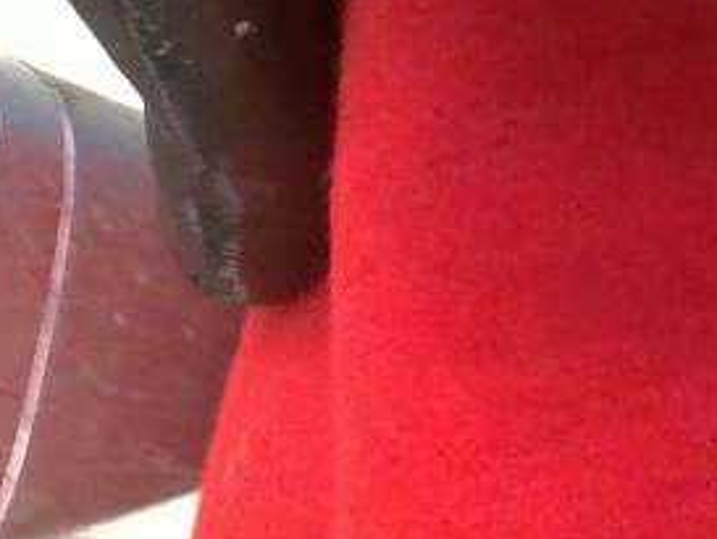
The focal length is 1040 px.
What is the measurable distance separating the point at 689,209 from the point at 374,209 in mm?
18

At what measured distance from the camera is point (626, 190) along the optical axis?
5.5cm

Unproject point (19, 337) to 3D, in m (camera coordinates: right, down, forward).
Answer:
(-0.046, 0.009, 0.151)

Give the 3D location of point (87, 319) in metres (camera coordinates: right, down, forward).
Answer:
(-0.038, 0.007, 0.158)

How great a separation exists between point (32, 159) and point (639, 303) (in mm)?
117

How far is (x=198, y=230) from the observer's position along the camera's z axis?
0.08 m

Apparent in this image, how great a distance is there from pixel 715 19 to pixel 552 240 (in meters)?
0.02

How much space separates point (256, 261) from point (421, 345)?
0.03m

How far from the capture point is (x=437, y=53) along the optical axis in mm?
61

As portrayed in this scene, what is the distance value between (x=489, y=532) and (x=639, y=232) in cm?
1.8

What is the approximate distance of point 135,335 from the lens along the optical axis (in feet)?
0.54

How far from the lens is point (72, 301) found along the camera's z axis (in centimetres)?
15.6

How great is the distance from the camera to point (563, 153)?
56mm

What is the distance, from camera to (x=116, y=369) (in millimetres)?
163

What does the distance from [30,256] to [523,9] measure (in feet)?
0.35

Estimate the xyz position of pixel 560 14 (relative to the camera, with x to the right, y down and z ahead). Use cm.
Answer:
(1.2, -1.5, 5.9)

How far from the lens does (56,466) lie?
16.5cm

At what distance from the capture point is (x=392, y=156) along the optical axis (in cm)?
6.1
